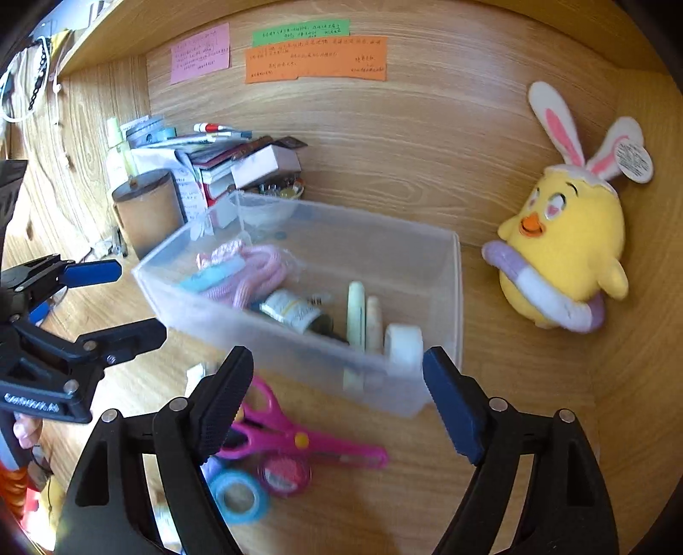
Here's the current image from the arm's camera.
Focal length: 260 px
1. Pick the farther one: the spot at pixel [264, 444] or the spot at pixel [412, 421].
spot at pixel [412, 421]
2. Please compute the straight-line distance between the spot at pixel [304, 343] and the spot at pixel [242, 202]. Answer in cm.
22.2
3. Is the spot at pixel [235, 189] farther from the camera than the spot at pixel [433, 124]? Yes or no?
Yes.
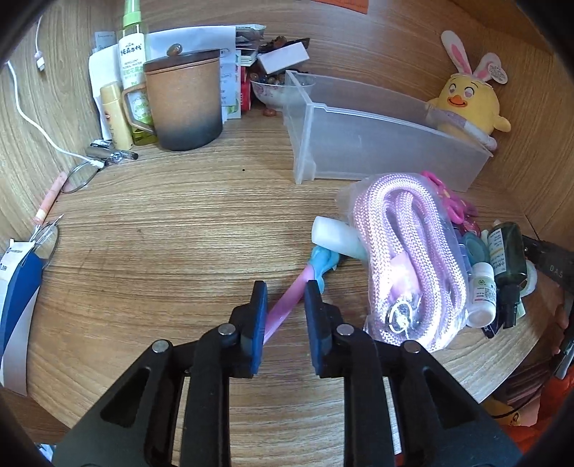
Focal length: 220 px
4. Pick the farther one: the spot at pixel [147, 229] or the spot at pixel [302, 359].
spot at pixel [147, 229]
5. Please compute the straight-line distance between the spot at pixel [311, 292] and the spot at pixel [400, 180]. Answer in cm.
10.2
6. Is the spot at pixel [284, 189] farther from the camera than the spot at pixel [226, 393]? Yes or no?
Yes.
